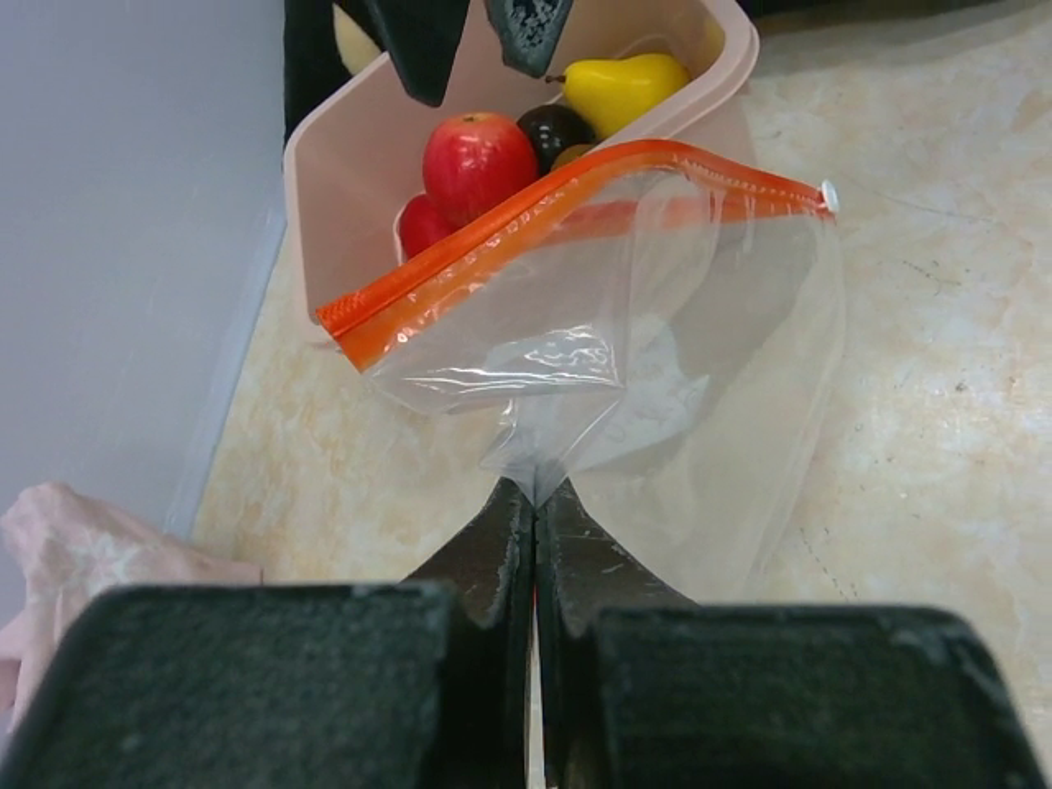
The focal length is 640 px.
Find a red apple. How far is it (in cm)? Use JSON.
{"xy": [480, 156], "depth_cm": 41.5}
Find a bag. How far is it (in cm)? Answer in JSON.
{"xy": [579, 324], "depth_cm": 13.8}
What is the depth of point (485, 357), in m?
0.128
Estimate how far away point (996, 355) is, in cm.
32.1
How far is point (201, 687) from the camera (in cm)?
3.1
